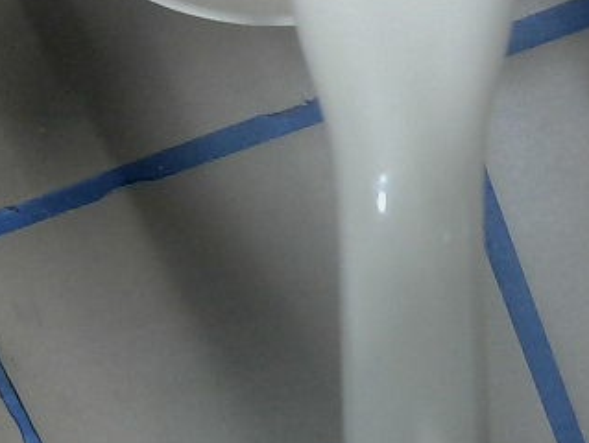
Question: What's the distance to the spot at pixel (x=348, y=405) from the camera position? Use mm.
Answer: 141 mm

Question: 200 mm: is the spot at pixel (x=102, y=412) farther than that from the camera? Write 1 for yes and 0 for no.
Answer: 1

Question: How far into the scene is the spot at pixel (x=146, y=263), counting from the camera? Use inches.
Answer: 14 in

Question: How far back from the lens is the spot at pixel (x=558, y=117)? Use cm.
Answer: 27 cm

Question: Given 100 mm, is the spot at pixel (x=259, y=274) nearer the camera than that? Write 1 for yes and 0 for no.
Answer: 0

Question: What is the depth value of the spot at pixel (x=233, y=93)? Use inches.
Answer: 12 in

